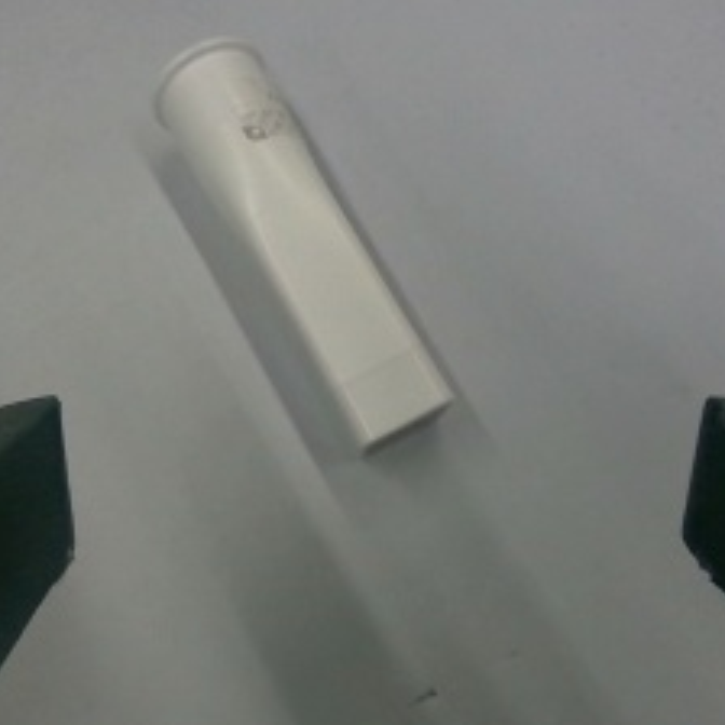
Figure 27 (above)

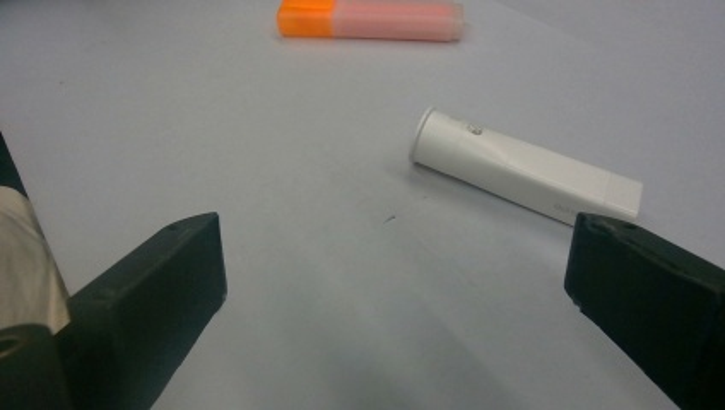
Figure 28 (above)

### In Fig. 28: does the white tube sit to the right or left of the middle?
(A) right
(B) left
(A) right

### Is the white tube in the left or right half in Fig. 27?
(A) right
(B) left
(B) left

